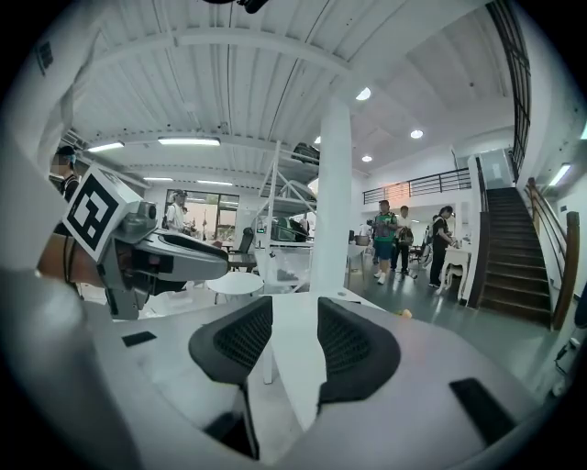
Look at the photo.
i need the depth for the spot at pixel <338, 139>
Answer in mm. It's 1179 mm away.
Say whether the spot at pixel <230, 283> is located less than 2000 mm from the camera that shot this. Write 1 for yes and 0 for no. 1
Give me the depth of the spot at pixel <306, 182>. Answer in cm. The depth is 194.5 cm.
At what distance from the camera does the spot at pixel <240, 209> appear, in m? That's 5.351 m.
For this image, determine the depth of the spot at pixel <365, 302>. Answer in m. Maybe 0.698 m.
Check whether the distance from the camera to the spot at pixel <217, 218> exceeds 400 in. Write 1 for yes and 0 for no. 0
